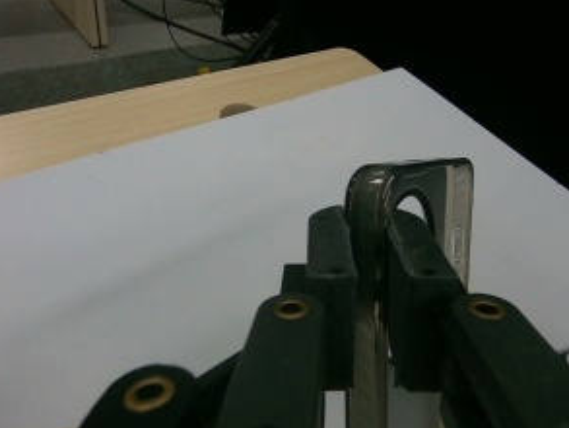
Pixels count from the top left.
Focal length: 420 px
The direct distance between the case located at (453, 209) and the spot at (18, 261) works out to 26.5 cm.
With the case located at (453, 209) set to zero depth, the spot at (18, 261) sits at 14.8 cm.
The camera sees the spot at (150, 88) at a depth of 45.4 cm.
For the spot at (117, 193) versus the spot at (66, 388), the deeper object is the spot at (117, 193).
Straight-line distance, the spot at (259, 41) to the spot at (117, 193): 123.5 cm.
